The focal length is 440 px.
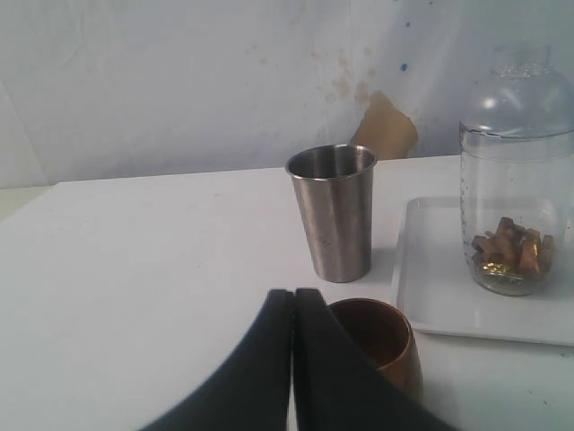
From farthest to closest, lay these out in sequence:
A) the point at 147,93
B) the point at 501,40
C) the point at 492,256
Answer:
the point at 147,93 → the point at 501,40 → the point at 492,256

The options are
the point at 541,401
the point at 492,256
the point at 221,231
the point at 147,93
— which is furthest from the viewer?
the point at 147,93

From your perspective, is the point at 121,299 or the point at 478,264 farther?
the point at 121,299

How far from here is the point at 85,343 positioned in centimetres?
40.4

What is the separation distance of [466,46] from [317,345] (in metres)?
0.693

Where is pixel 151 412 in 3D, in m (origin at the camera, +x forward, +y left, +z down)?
(0.326, 0.098, 0.158)

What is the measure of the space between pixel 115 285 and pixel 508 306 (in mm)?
387

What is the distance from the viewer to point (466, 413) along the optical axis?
0.953 feet

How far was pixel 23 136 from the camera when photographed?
0.833 meters

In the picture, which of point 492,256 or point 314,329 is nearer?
point 314,329

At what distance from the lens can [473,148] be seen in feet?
1.127

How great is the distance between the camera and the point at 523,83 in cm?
32.3

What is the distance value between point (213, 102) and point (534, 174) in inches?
21.74

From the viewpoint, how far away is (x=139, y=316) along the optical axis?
42.8 cm

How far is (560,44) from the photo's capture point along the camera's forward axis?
65.1 cm

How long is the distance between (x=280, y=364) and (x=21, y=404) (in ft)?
1.196

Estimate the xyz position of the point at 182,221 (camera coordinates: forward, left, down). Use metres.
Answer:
(0.603, 0.141, 0.035)

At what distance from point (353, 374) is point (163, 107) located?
0.759 m

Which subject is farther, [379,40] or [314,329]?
[379,40]

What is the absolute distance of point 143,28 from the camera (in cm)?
71.5

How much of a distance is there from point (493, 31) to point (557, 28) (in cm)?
8.6

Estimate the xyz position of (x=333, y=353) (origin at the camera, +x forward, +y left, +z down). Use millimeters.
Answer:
(83, -9, 29)

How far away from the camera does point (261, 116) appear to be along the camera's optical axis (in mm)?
766
